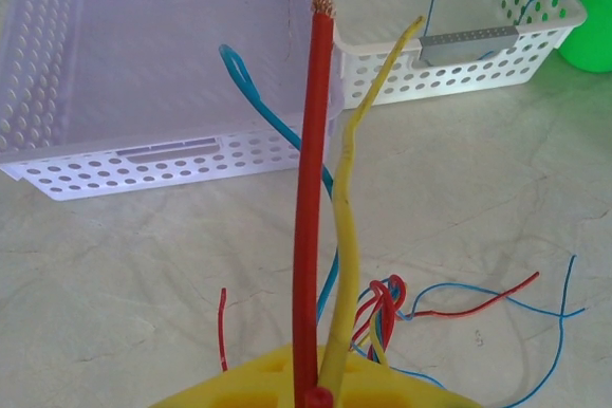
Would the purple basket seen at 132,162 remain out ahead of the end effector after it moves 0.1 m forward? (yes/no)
yes

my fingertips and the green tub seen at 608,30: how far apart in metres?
0.402

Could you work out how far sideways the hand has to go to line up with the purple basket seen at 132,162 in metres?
left by 0.128

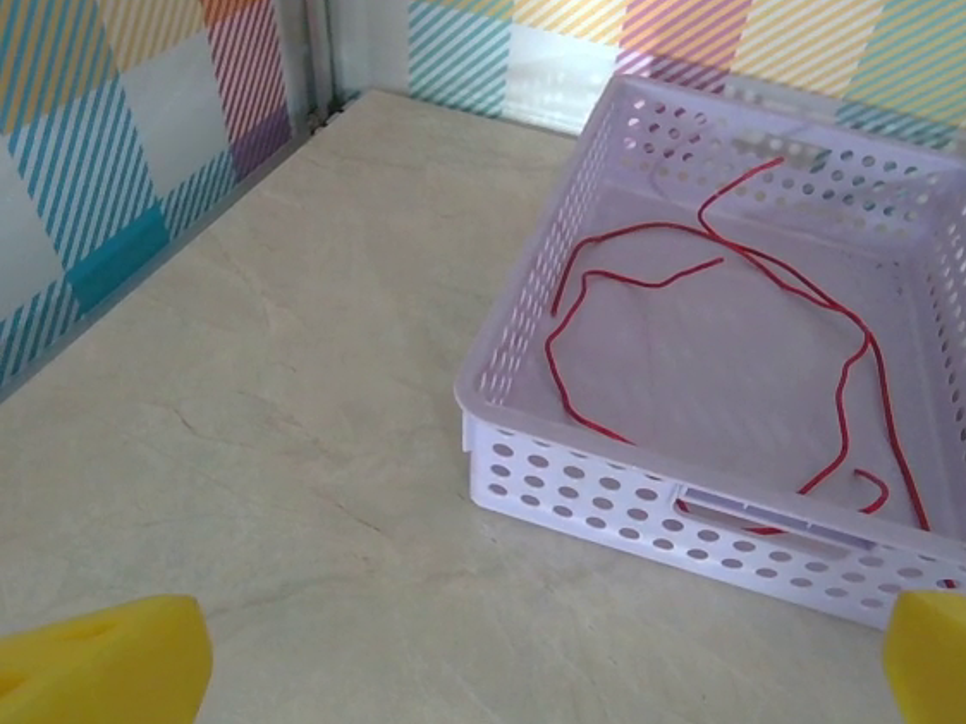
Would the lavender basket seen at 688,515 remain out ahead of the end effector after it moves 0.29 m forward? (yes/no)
no

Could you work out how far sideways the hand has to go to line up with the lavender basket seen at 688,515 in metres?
right by 0.059

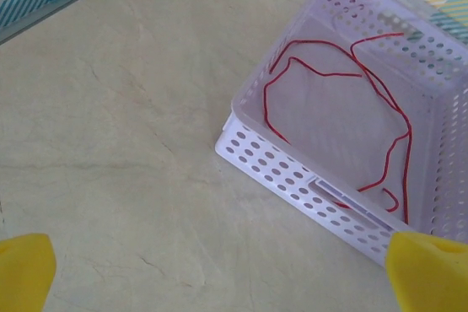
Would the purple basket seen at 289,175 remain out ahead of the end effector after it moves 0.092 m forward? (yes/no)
yes

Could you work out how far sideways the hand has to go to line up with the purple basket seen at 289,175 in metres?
right by 0.064

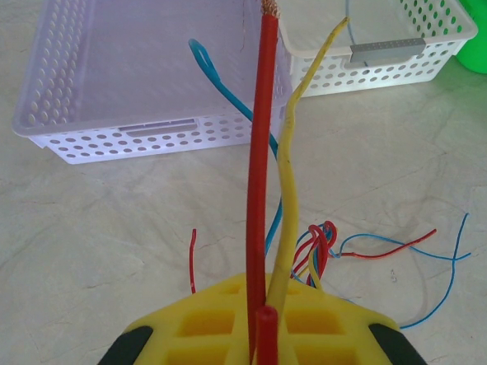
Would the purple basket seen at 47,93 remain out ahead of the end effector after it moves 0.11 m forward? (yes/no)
yes

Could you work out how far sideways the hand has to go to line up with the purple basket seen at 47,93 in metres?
left by 0.217

